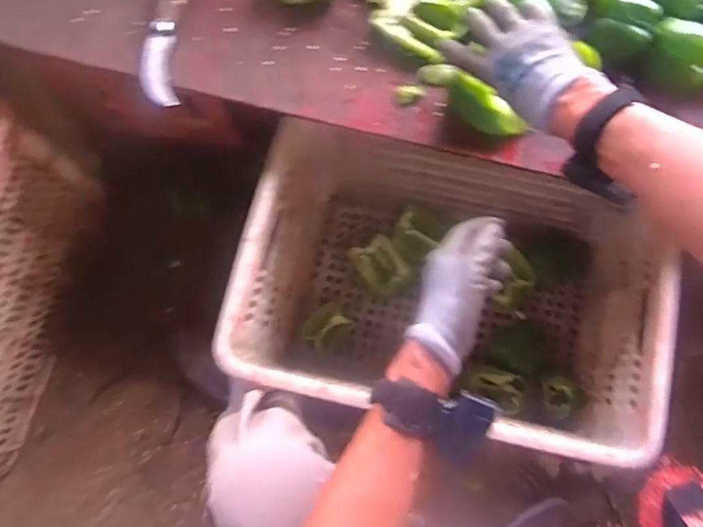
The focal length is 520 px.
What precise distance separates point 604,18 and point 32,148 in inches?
33.36

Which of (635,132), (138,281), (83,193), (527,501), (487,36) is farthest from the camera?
(138,281)

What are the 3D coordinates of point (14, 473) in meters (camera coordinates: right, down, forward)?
(-0.623, 0.392, 1.072)

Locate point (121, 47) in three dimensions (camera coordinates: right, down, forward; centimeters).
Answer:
(-28.2, -27.0, 67.8)

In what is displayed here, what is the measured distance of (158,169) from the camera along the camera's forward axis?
109.6cm

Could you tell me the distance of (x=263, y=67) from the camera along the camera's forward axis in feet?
2.197

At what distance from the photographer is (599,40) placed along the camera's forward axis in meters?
0.627

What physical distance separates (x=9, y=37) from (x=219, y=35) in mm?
261

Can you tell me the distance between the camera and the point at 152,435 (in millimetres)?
1001

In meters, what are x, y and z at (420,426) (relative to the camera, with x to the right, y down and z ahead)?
(0.057, 0.131, 0.422)

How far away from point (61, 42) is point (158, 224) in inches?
18.78

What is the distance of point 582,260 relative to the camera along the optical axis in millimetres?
953

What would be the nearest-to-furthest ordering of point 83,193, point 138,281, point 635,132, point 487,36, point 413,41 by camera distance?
point 635,132, point 487,36, point 413,41, point 83,193, point 138,281

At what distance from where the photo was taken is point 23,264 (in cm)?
90.9

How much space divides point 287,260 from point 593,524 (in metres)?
0.696

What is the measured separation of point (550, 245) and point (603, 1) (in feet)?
1.631

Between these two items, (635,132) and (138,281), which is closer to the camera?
(635,132)

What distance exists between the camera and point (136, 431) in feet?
3.302

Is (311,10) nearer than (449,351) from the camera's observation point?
No

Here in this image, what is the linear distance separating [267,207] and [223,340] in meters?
0.176

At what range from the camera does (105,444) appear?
3.314ft

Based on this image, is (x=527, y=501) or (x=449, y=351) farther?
(x=527, y=501)

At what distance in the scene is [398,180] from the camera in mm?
866
